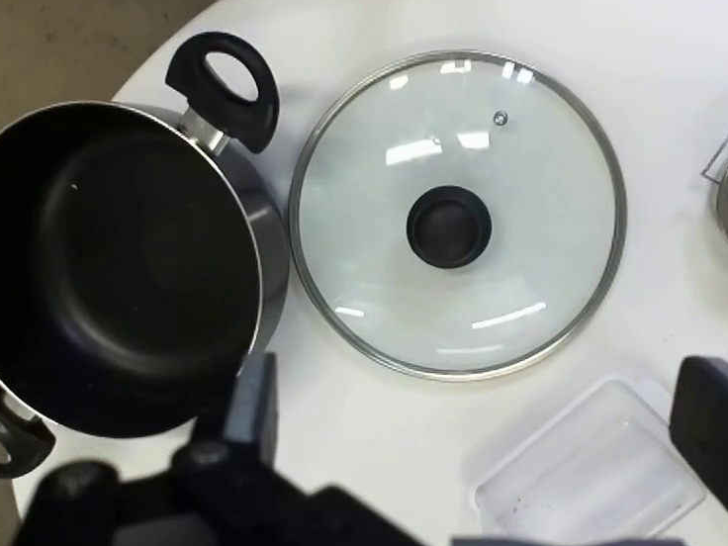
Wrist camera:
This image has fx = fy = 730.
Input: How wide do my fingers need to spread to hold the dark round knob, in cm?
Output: 5.9 centimeters.
